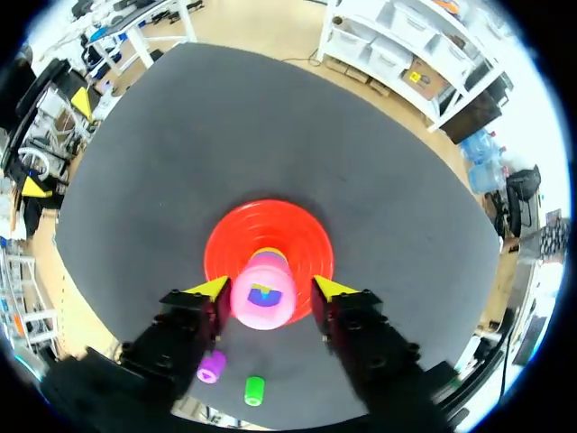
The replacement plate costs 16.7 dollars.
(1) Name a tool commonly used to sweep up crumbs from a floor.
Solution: A broom.
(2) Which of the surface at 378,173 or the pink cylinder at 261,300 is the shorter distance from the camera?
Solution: pink cylinder at 261,300
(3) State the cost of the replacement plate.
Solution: The replacement plate costs 16.7 dollars.
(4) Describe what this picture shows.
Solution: A gripper with yellow-tipped fingers holds a pink cup-like object above a red plate on a grey table, with small purple and green objects nearby and shelves in the background.
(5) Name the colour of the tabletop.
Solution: Dark grey.
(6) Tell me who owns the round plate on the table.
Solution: Can't tell from the photo.
